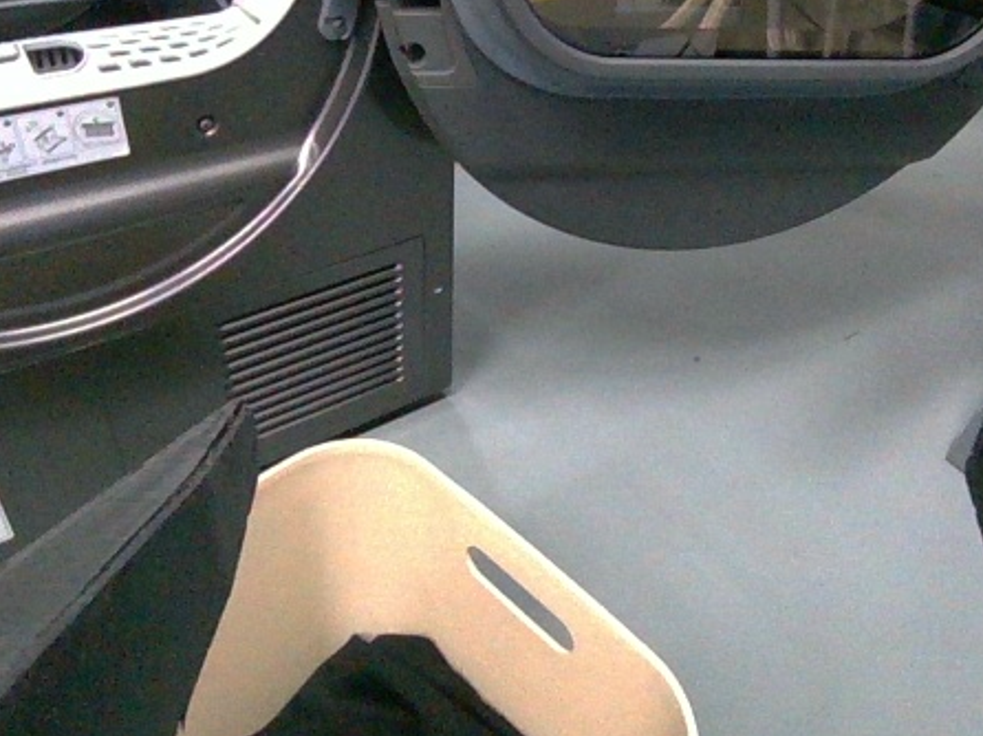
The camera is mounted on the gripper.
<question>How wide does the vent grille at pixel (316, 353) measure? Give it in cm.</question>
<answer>To fit around the vent grille at pixel (316, 353), the fingers should spread 15.3 cm.</answer>
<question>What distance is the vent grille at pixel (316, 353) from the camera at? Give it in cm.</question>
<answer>The vent grille at pixel (316, 353) has a depth from the camera of 73.6 cm.</answer>
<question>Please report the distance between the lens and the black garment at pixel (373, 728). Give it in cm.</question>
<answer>In camera coordinates, the black garment at pixel (373, 728) has a depth of 49.6 cm.</answer>
